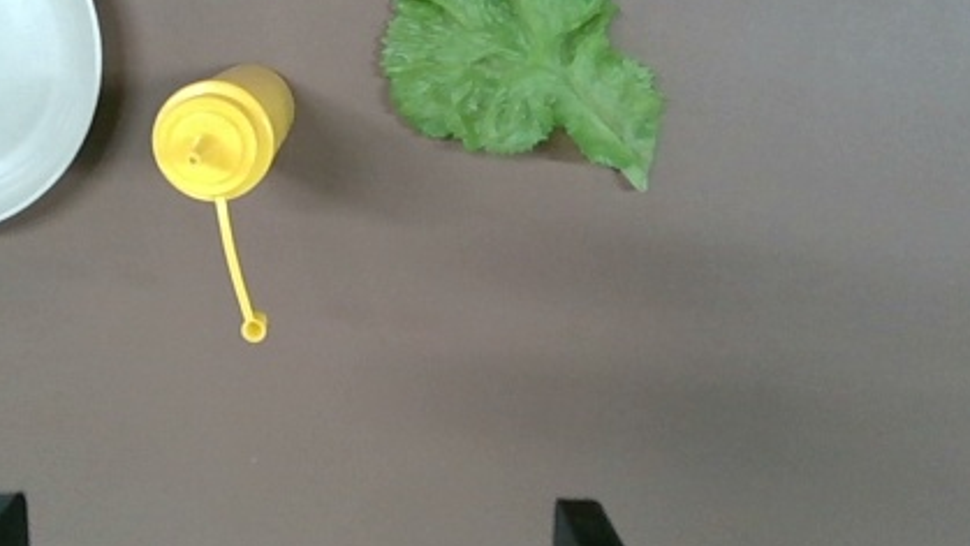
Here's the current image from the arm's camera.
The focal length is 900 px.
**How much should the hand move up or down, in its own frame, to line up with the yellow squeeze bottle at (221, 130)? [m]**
Up: 0.063 meters

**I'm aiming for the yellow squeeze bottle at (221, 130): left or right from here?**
Left

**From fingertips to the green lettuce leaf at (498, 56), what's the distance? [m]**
0.341 meters

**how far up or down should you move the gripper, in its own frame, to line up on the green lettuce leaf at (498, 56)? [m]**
Up: 0.095 meters

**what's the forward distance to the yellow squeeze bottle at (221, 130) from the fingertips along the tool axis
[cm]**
18.2 centimeters

